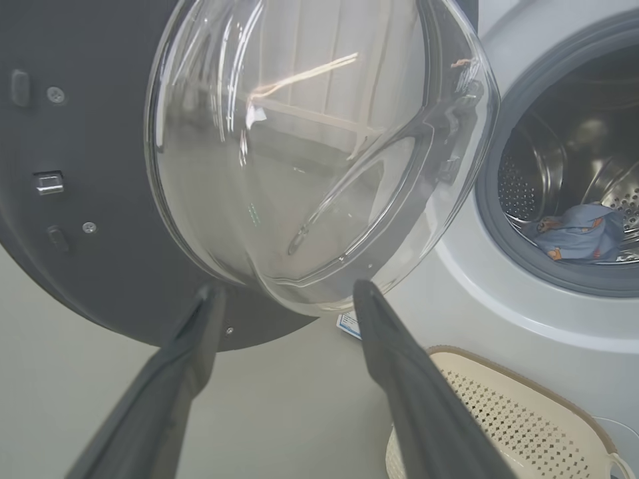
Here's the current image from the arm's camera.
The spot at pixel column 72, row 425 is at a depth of 17.7 in.
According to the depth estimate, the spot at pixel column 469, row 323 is 21.4 in from the camera.
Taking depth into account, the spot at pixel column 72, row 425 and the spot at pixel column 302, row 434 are 13.5 in apart.
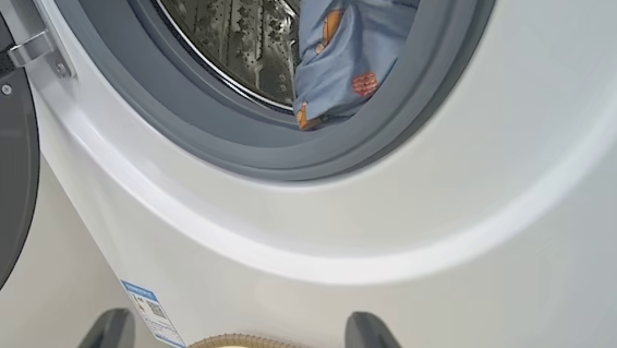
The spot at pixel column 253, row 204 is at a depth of 16.0 in.
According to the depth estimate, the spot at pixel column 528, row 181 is 10.7 in from the camera.
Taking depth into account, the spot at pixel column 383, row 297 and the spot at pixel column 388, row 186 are 3.1 in apart.
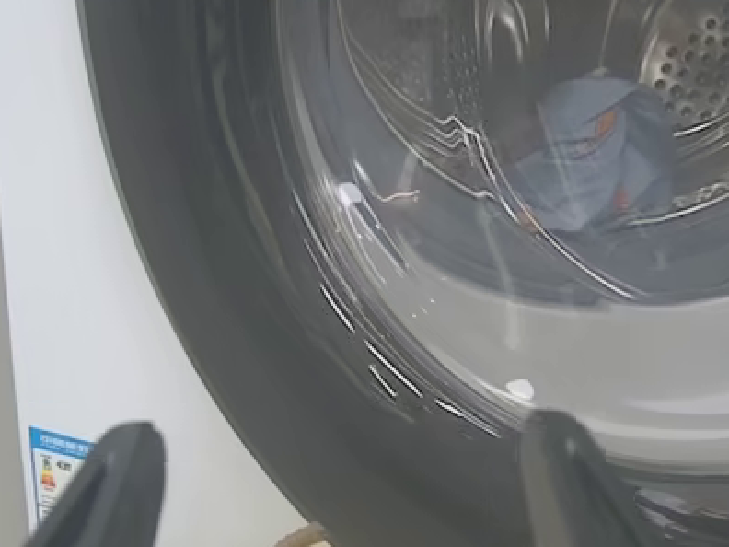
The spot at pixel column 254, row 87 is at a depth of 16.1 in.
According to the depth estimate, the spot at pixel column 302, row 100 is 16.9 in from the camera.
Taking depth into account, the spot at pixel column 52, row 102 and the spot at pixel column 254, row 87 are 4.2 in apart.
